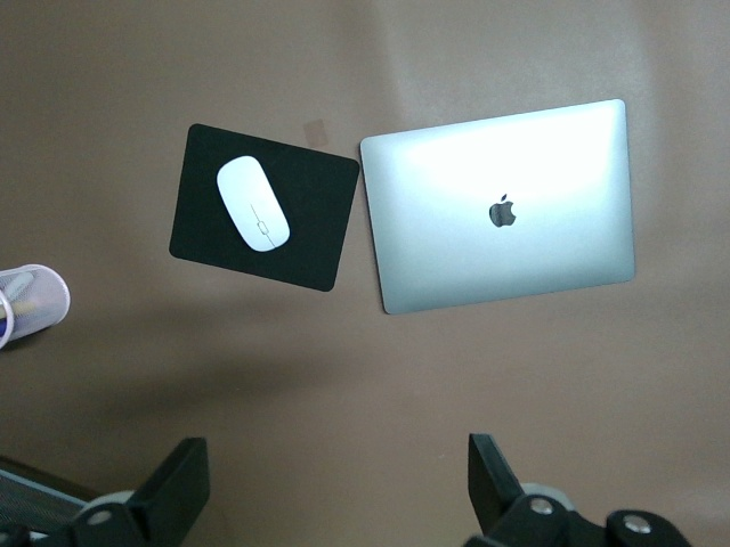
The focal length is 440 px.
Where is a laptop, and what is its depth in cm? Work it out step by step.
Position in the image: (510, 205)
Opposite edges: (372, 227), (628, 189)
Size in the image = sqrt((628 - 372)**2 + (227 - 189)**2) = 259 px
Physical size ~ 30.0 cm
Distance from the camera = focal length * physical size / size in the image = 440 * 30.0 / 259 = 51.0 cm
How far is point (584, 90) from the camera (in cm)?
49.7
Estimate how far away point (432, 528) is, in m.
0.589
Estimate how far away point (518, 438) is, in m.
0.566
